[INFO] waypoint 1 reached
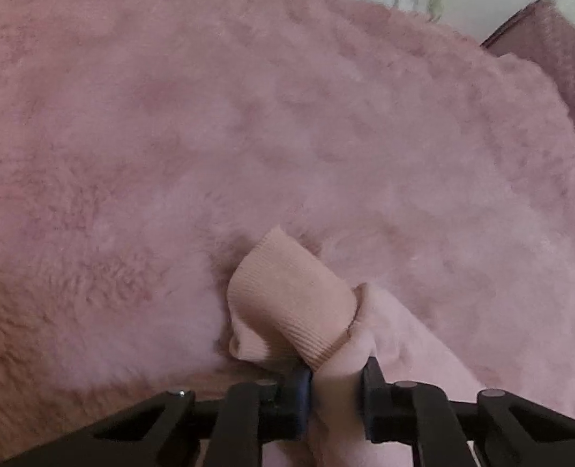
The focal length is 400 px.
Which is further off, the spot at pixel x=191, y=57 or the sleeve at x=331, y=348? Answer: the spot at pixel x=191, y=57
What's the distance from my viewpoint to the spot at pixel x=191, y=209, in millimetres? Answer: 167 millimeters
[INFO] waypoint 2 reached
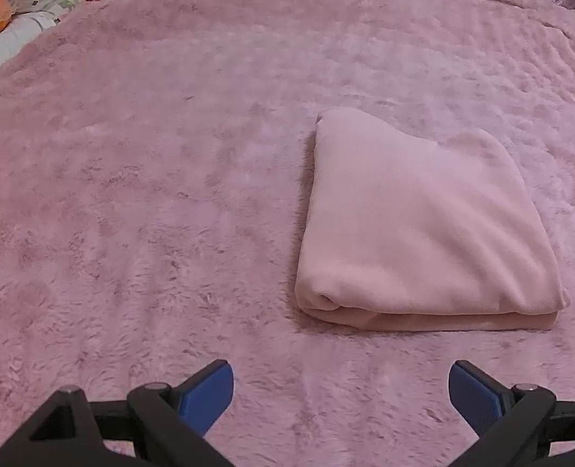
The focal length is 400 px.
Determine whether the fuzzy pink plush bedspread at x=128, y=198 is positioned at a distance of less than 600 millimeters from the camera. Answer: yep
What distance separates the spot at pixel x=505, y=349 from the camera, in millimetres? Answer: 295 millimeters
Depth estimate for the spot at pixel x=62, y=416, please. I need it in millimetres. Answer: 80 millimeters
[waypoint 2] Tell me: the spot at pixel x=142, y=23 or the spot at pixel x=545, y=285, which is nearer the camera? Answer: the spot at pixel x=545, y=285
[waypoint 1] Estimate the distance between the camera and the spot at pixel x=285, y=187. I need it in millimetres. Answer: 213 millimeters
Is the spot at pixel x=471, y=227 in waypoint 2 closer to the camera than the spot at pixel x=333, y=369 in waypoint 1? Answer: nope
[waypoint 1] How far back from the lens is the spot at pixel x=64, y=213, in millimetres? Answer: 129 millimeters
